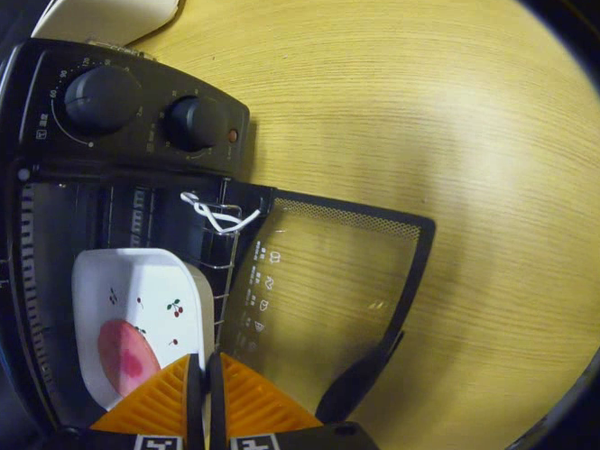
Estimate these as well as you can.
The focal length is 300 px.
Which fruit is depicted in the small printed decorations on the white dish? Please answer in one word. Cherries
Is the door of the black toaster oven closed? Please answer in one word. No
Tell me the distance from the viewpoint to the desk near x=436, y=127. 17.4 cm.
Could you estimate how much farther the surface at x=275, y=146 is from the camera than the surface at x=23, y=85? 15.9 cm.
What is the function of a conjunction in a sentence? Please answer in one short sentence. A conjunction joins words, phrases, or clauses.
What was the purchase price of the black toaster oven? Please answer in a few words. The photo cannot show that.
